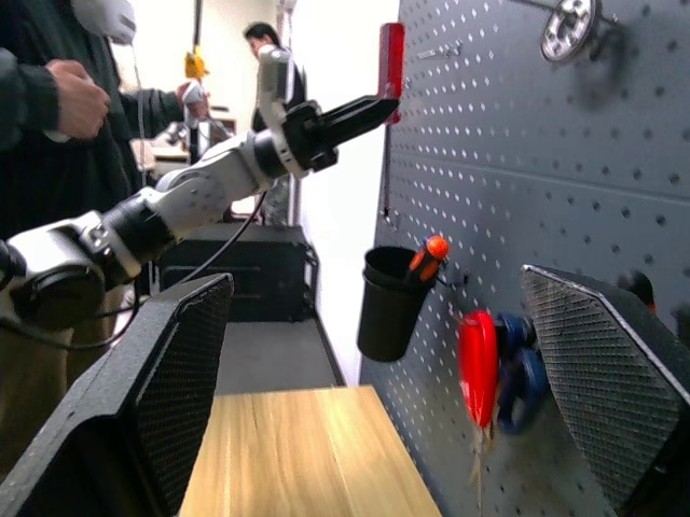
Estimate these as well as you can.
Tell me if the red-handled screwdriver at (432, 253) would slide into a 4 cm opening without touching the sides.
A. No
B. Yes
B
what is distance of the red-handled screwdriver at (432, 253) to the camera
A. 394.4 cm
B. 40.1 cm
C. 85.9 cm
D. 184.0 cm
B
